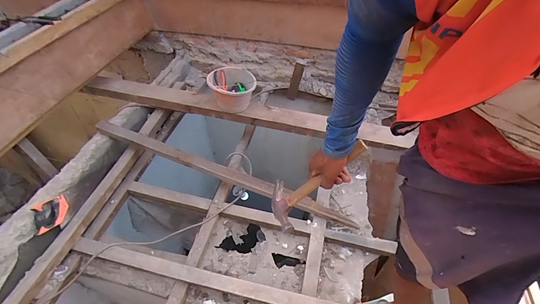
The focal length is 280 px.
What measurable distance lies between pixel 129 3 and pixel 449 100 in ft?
6.478

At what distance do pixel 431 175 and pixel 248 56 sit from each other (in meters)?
1.614

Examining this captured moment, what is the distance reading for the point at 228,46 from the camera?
194.4 centimetres

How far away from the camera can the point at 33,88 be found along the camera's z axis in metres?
1.286

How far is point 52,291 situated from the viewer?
112.8 centimetres

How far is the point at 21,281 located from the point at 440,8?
4.925 ft

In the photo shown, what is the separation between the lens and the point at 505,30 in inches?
6.79

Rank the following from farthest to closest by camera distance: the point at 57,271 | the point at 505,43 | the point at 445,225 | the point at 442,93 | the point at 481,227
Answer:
the point at 57,271, the point at 445,225, the point at 481,227, the point at 442,93, the point at 505,43

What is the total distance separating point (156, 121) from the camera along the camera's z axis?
5.398ft

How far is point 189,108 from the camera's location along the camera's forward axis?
61.77 inches

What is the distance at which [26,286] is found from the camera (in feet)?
3.503

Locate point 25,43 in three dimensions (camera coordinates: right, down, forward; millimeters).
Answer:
(-1069, -474, 1242)

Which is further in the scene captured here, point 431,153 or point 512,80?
point 431,153

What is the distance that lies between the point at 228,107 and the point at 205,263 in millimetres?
777

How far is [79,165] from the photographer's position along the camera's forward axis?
132.3cm

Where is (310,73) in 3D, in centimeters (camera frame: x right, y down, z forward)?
(26.2, -50.9, 184.1)

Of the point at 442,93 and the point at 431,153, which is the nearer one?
the point at 442,93

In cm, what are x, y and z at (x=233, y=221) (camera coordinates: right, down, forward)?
(-17.3, 33.2, 135.0)

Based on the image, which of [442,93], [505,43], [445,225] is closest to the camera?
[505,43]

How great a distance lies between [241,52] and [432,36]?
70.59 inches

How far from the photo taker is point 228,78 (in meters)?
1.571

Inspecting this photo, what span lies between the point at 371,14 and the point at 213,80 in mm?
1194

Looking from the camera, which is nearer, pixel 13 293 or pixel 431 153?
pixel 431 153
